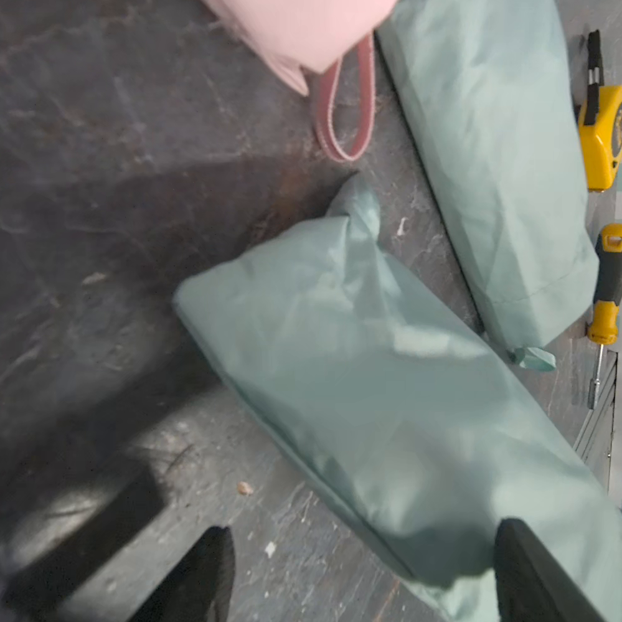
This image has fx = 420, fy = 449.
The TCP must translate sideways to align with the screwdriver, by 22.8 centimeters to the right.
